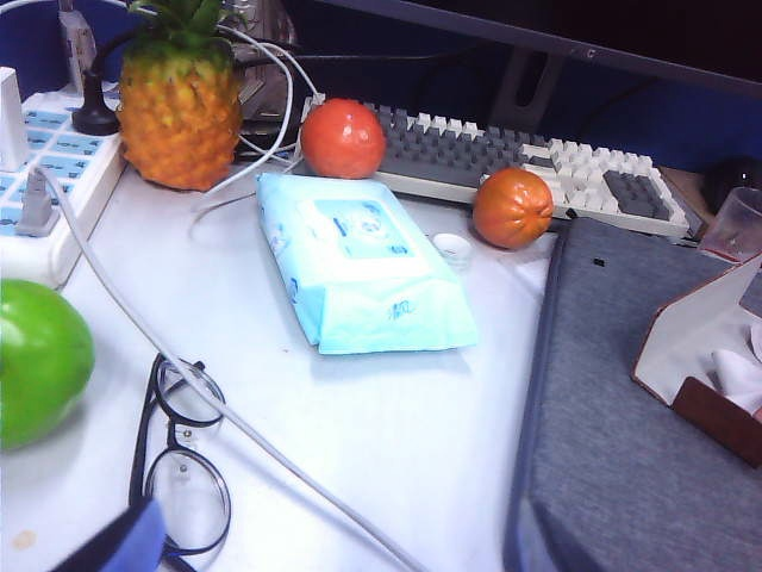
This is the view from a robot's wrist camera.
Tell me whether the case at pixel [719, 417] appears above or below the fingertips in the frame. The case at pixel [719, 417] appears above the fingertips in the frame.
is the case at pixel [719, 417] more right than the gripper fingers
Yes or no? yes
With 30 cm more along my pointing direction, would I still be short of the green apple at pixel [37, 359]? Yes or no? no
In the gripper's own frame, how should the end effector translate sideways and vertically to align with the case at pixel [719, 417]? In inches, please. Aligning the claw with the case at pixel [719, 417] in the end effector's frame takes 8.4 in right and 6.1 in down.
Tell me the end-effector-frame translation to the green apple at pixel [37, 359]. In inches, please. You'd move 5.9 in left, 2.6 in down and 5.1 in forward.
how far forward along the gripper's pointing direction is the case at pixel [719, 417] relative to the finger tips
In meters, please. The case at pixel [719, 417] is 0.194 m ahead.
